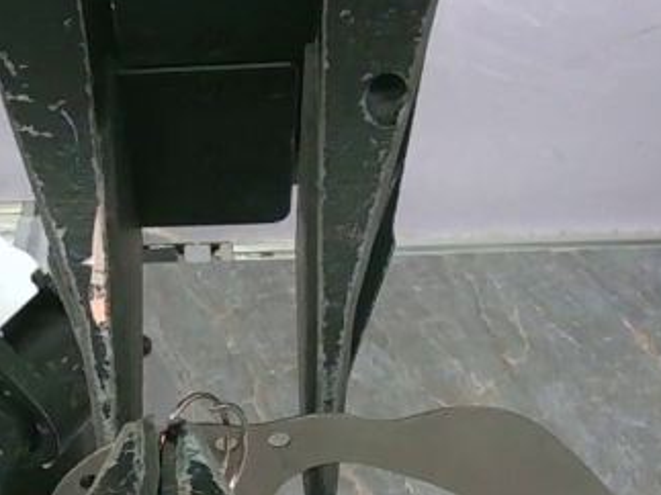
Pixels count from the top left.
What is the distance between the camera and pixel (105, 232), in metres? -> 0.162 metres
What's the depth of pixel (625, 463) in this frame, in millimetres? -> 576 millimetres
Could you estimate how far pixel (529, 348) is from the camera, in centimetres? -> 65.3 centimetres
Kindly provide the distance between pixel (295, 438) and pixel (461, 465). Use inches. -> 1.3 inches
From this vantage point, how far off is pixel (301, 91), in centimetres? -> 18.8 centimetres
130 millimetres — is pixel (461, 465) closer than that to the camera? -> No
